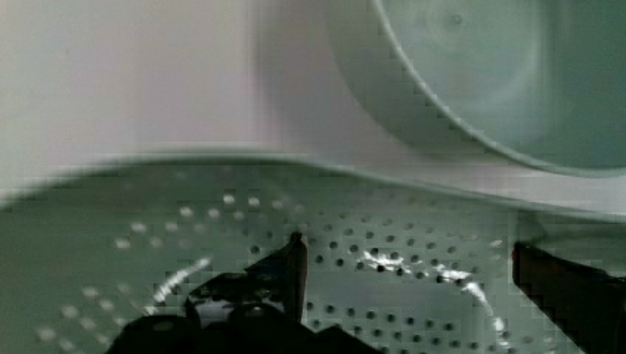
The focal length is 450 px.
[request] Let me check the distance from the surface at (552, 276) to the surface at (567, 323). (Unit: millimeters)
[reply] 15 mm.
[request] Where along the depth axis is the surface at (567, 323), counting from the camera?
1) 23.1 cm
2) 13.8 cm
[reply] 2)
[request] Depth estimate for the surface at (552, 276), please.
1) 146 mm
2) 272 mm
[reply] 1)
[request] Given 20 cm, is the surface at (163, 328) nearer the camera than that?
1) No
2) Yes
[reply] 2)
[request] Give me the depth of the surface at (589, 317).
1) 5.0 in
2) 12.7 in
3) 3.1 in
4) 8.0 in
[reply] 1)
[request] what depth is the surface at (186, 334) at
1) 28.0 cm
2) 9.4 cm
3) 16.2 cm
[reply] 2)
